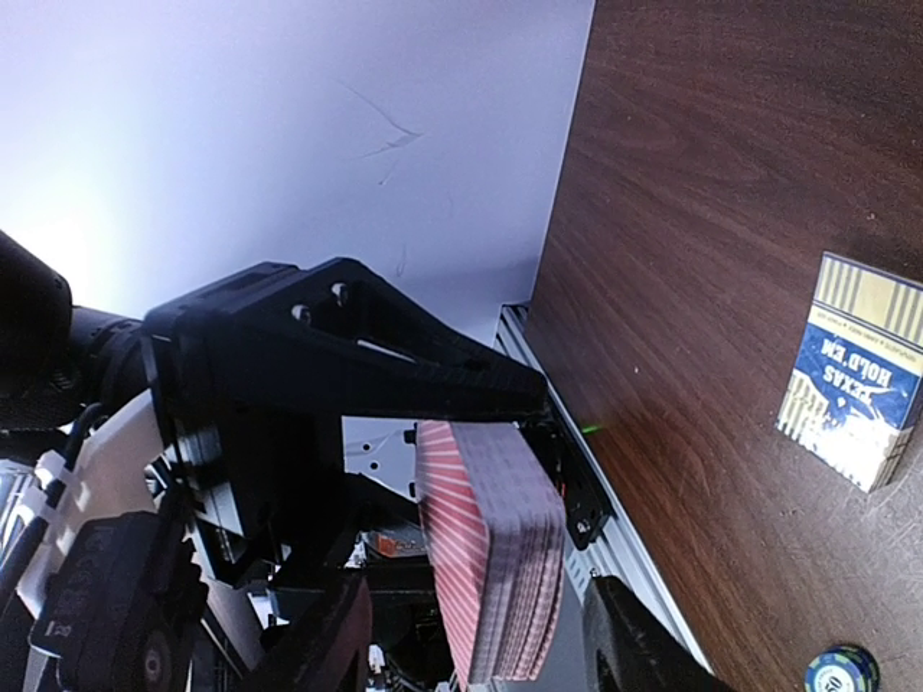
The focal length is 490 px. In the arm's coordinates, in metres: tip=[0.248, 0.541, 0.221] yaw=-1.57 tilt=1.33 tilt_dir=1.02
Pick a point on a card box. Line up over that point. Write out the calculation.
Card box: at (851, 368)
Going straight down, the gripper lands at: (476, 604)
Gap right in the picture ≈ -0.024 m (measured parallel to the ground, though from here the point appears right of the landing spot)
Gap up in the picture ≈ 0.050 m
Picture right, in the arm's axes = (cos(yaw), sin(yaw)) = (cos(-1.57), sin(-1.57)) = (0.001, -1.000)
Picture up, in the arm's axes = (-sin(yaw), cos(yaw)) = (1.000, 0.001)
Move = gap right × picture right + gap up × picture up = -0.024 × (0.001, -1.000) + 0.050 × (1.000, 0.001) = (0.050, 0.024) m
Target = tip + move = (0.248, 0.541) + (0.050, 0.024) = (0.298, 0.565) m
Distance to move = √(0.050² + 0.024²) = 0.055 m
Lined up before the move (within 0.02 m)? 0.055 ≥ 0.02, so no
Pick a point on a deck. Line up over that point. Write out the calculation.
Deck: at (491, 548)
Going straight down, the gripper lands at: (476, 604)
Gap right in the picture ≈ 0.012 m
Gap up in the picture ≈ 0.017 m
Picture right, in the arm's axes = (cos(yaw), sin(yaw)) = (cos(-1.57), sin(-1.57)) = (0.001, -1.000)
Picture up, in the arm's axes = (-sin(yaw), cos(yaw)) = (1.000, 0.001)
Move = gap right × picture right + gap up × picture up = 0.012 × (0.001, -1.000) + 0.017 × (1.000, 0.001) = (0.017, -0.012) m
Target = tip + move = (0.248, 0.541) + (0.017, -0.012) = (0.265, 0.529) m
Distance to move = √(0.017² + (-0.012)²) = 0.021 m
Lined up before the move (within 0.02 m)? 0.021 ≥ 0.02, so no
